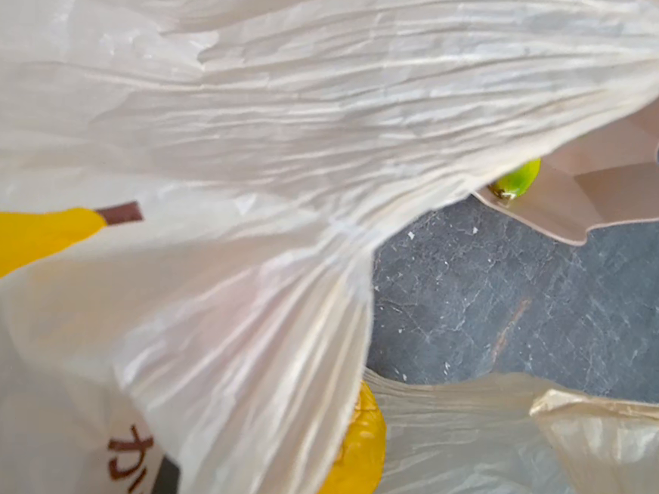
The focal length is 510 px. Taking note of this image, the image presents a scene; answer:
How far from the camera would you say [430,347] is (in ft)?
1.161

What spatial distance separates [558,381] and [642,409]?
18.4cm

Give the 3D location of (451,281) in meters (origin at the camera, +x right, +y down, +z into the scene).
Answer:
(0.074, 0.019, 0.371)

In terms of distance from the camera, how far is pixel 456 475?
0.310 m

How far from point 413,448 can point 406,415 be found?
16 millimetres

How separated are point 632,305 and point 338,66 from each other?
1.349ft

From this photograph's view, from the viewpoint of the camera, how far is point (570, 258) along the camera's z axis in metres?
0.432

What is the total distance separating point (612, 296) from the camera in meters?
0.445

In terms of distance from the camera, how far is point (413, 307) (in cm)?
35.3

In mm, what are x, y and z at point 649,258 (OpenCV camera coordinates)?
(234, 4, 475)

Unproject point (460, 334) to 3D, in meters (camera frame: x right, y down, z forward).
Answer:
(0.078, 0.050, 0.368)

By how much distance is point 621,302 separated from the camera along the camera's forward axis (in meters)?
0.448

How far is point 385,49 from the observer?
0.360 feet

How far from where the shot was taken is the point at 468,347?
1.209ft

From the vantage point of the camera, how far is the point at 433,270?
0.366m
